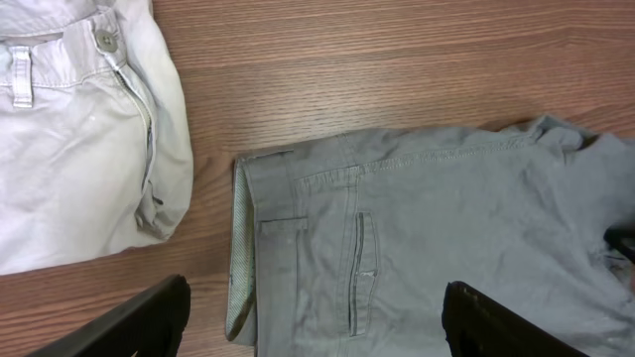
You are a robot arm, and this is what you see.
At its longest, the back pocket at x=364, y=258 measures roughly fourteen centimetres.
Between the waistband at x=69, y=58 and the back pocket at x=364, y=258, the nearer to the camera turns out to be the waistband.
The direct distance between the waistband at x=69, y=58 and the back pocket at x=364, y=258 works out to thirty-three centimetres.
